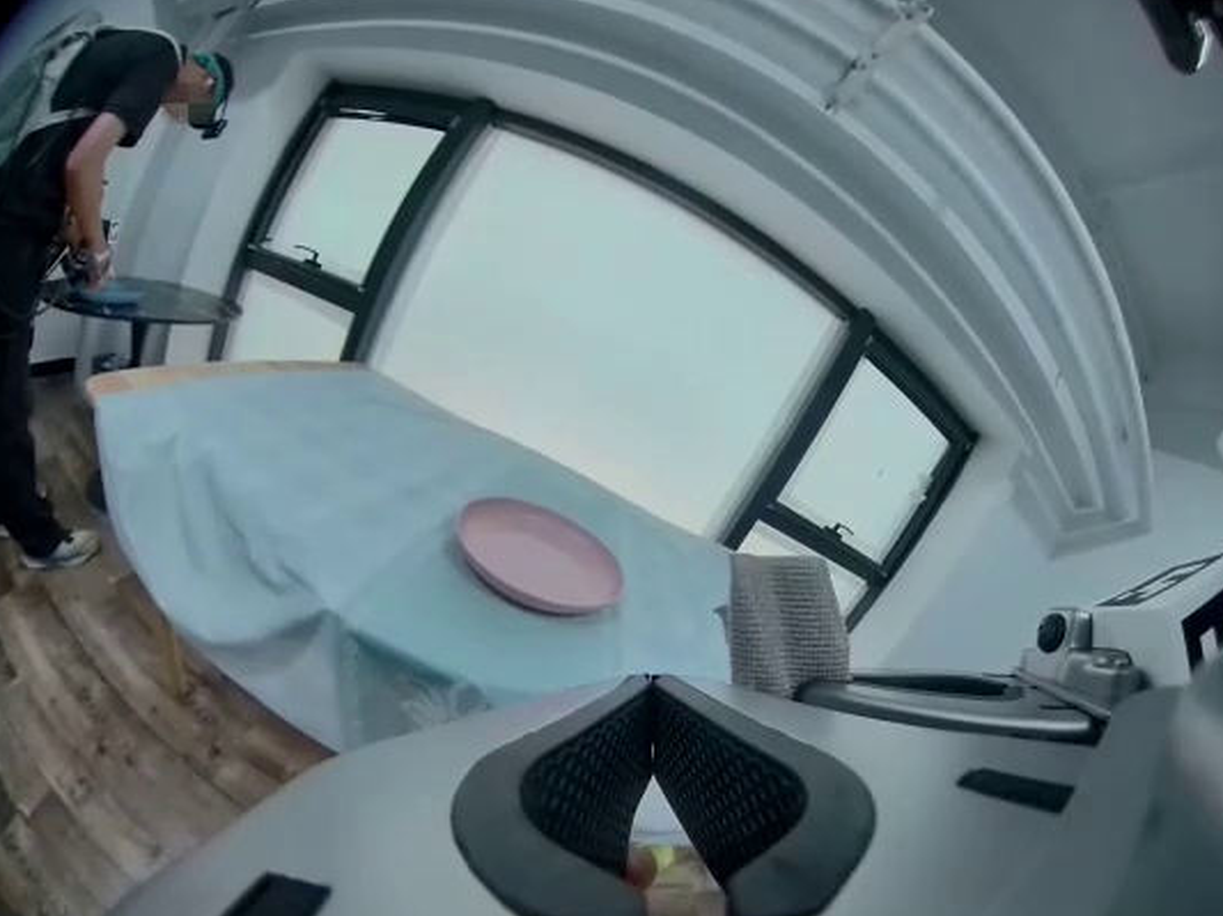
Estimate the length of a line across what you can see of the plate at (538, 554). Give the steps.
True span ≈ 24.5 cm
Edges: (457, 525), (621, 595)
Apparent span = √((621 − 457)² + (595 − 525)²) = 178 px
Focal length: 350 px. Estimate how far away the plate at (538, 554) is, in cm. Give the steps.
Distance from the camera = focal length × true span / apparent span = 350 × 24.5 / 178 = 48.2 cm
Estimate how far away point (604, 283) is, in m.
1.14
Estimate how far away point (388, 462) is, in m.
0.48
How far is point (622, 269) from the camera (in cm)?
112.6
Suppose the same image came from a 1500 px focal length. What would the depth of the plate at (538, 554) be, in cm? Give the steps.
Distance from the camera = focal length × true span / apparent span = 1500 × 24.5 / 178 = 206.5 cm
